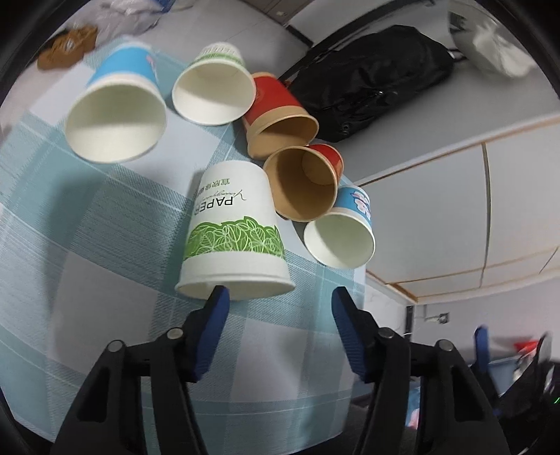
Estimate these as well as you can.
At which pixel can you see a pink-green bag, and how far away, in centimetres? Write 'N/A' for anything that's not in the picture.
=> N/A
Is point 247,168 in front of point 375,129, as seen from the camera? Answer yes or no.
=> Yes
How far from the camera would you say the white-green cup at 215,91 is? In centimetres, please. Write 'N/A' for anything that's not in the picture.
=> Looks like 16.0 cm.
